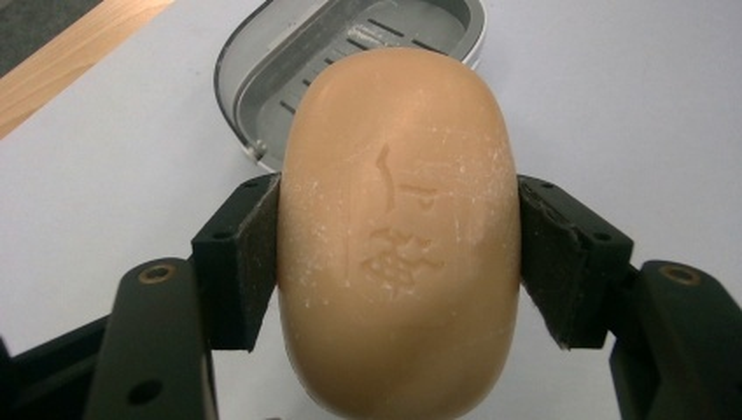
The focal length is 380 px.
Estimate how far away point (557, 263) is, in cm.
7.7
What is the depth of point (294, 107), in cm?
19.4
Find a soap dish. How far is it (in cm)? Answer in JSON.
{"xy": [298, 34], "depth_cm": 19.2}
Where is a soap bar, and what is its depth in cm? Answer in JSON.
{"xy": [399, 223], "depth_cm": 7.3}
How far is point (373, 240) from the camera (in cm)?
7.3
